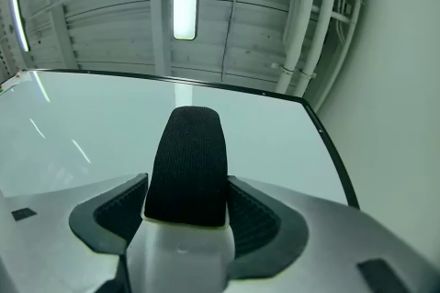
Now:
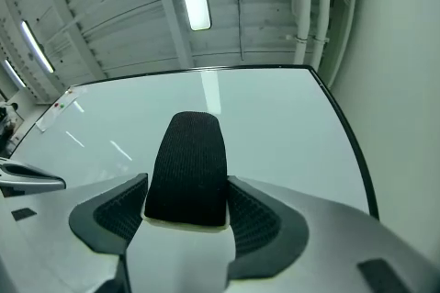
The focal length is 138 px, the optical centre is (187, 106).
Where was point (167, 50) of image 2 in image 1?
[145, 55]
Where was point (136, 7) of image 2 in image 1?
[123, 3]
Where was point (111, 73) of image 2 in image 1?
[85, 65]
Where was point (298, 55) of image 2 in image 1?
[280, 86]
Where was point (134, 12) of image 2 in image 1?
[121, 7]
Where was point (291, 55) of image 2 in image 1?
[273, 85]
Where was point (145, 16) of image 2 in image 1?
[131, 13]
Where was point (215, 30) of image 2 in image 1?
[199, 44]
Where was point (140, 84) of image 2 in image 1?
[73, 84]
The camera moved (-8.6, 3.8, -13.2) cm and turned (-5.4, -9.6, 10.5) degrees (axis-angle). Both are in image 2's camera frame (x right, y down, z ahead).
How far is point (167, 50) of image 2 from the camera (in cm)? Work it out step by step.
In image 1: (145, 55)
Lens distortion: small
Without the rotation = (145, 55) rotated by (5.4, 9.6, -10.5) degrees = (158, 49)
Parallax in x = 158 − 167 = -9 px, too small to triangulate
Depth by eye ≈ 175.1 cm
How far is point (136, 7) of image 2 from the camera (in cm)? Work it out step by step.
In image 1: (123, 3)
Lens distortion: too large to triangulate
Depth by eye ≈ 140.5 cm
